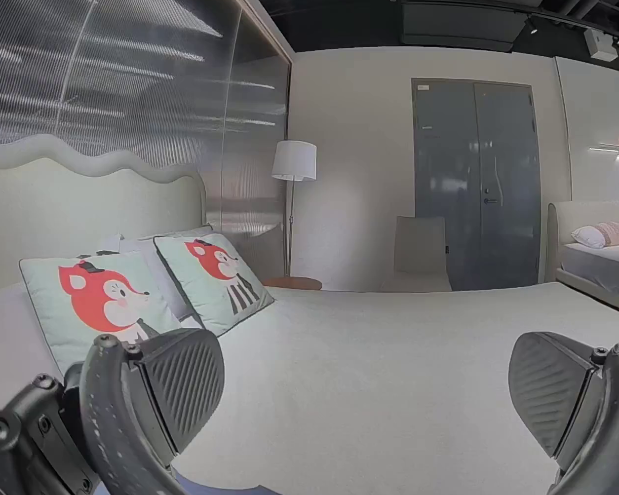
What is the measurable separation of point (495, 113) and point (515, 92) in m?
0.409

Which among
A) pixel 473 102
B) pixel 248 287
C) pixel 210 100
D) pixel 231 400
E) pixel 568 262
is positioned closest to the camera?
pixel 231 400

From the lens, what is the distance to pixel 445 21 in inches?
74.34

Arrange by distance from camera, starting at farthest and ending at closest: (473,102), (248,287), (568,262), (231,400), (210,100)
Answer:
(473,102)
(568,262)
(210,100)
(248,287)
(231,400)

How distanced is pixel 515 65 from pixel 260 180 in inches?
121.34

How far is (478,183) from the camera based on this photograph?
96.69 inches

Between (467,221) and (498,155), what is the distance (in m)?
0.798

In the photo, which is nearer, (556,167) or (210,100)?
(210,100)

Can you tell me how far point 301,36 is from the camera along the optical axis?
276.1 cm

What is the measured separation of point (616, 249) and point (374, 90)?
9.625 ft

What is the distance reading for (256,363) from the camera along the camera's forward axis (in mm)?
750

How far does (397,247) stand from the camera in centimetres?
197.6

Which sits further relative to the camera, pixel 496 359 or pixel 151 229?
pixel 151 229

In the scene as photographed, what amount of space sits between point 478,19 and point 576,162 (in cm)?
195.6

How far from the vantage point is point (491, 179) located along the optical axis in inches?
94.63

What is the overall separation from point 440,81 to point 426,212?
145.5 cm

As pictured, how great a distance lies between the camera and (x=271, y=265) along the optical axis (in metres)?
2.632

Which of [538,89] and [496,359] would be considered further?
[538,89]

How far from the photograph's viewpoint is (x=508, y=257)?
247.6cm

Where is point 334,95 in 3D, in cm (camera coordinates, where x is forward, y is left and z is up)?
(274.1, -22.6, 165.0)

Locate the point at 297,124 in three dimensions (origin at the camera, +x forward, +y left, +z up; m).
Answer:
(2.899, 0.171, 1.342)

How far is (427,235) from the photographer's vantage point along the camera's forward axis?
1.897 meters

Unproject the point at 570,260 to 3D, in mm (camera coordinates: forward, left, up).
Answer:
(1899, -2470, -243)
